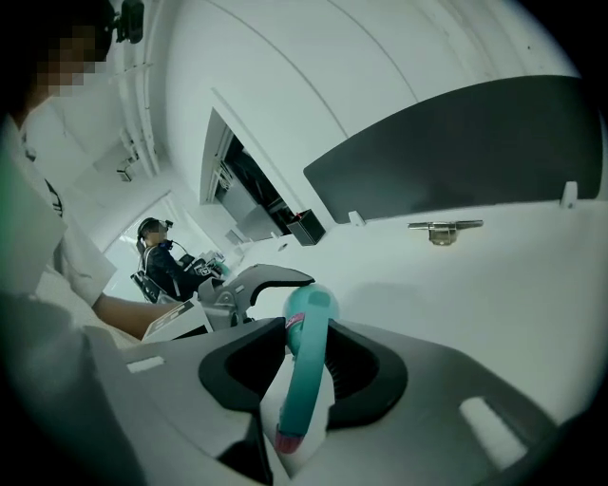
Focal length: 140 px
* **the surface at (205, 140) depth estimate:** 90 centimeters
* **d(the surface at (368, 251), the surface at (205, 140)):** 144 centimeters
* **the surface at (254, 224) camera distance:** 102 centimeters
